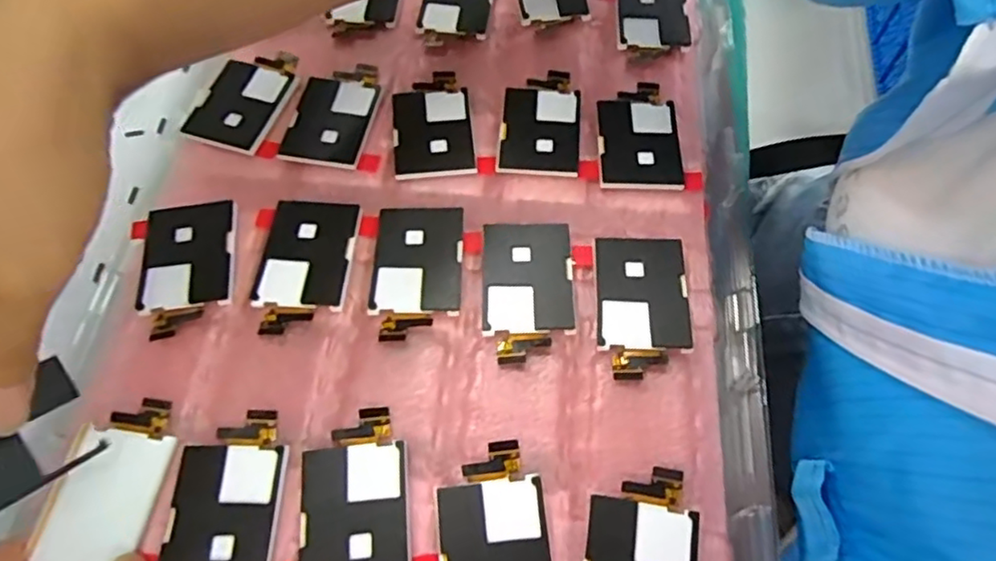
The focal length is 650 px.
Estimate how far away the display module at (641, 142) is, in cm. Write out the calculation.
Opposite edges: (640, 82), (640, 189)
Physical span: about 4.7 cm
Span in pixels = 189 - 82 = 107 px
Depth = focal length * physical span / span in pixels = 650 * 4.7 / 107 = 28.6 cm
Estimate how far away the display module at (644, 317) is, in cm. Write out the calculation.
Opposite edges: (641, 238), (641, 378)
Physical span: about 5.3 cm
Span in pixels = 378 - 238 = 140 px
Depth = focal length * physical span / span in pixels = 650 * 5.3 / 140 = 24.6 cm
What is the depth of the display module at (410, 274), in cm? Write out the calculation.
Opposite edges: (403, 208), (403, 340)
Physical span: about 5.2 cm
Span in pixels = 340 - 208 = 132 px
Depth = focal length * physical span / span in pixels = 650 * 5.2 / 132 = 25.6 cm
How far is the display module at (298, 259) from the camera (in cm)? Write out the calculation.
Opposite edges: (307, 201), (280, 334)
Physical span: about 5.4 cm
Span in pixels = sqrt((307 - 280)^2 + (334 - 201)^2) = 136 px
Depth = focal length * physical span / span in pixels = 650 * 5.4 / 136 = 25.8 cm
